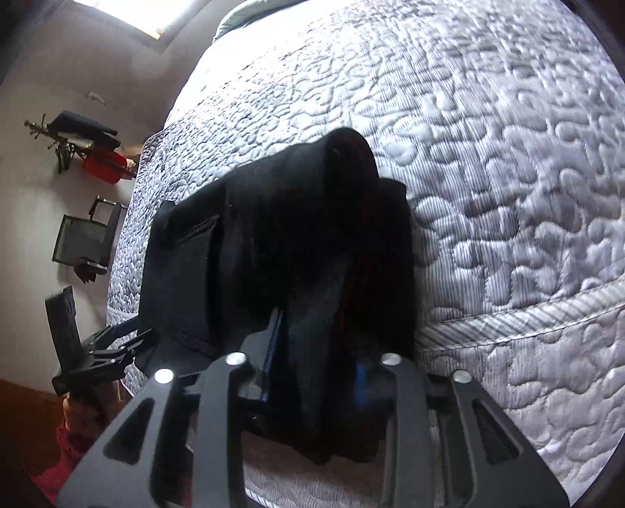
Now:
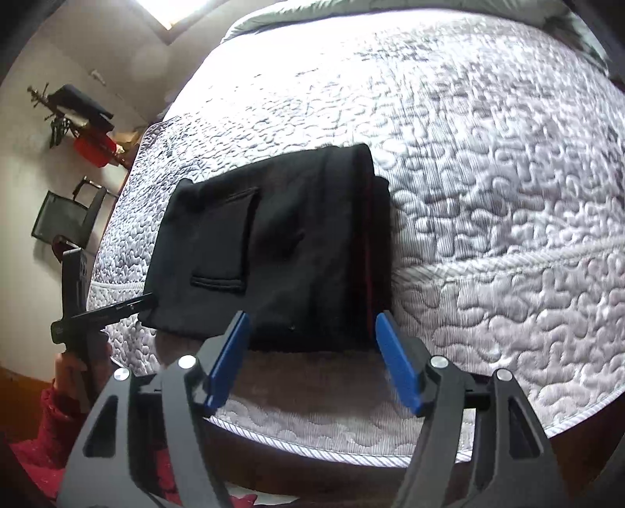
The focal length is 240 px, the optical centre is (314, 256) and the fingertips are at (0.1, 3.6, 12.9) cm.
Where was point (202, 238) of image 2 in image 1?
[171, 280]
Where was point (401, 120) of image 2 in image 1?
[415, 88]
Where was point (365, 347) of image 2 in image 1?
[372, 451]
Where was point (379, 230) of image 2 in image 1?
[385, 262]
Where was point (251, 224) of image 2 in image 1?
[217, 265]
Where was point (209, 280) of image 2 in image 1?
[182, 335]
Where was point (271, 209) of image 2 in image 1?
[235, 243]
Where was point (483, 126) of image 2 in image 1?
[529, 88]
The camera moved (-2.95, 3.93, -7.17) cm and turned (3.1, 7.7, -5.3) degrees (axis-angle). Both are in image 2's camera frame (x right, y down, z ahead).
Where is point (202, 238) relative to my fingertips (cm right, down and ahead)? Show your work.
In image 1: (171, 280)
Lens distortion: too large to triangulate
Depth ≈ 24.1 cm
Right of the camera ≈ -12.2 cm
Down from the camera ≈ -2.0 cm
Offset = (right, down, depth) - fingertips = (-12.2, -2.0, 24.1) - (0.1, 3.6, 12.9) = (-12.3, -5.6, 11.2) cm
Is that point where the fingertips would close? no
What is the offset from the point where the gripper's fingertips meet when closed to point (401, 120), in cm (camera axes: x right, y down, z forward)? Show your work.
In image 1: (415, 88)
Lens distortion: too large to triangulate
Depth ≈ 23.1 cm
Right of the camera ≈ 10.0 cm
Down from the camera ≈ -15.7 cm
Offset = (right, down, depth) - fingertips = (10.0, -15.7, 23.1) - (0.1, 3.6, 12.9) = (9.9, -19.3, 10.2) cm
Is that point where the fingertips would close? no
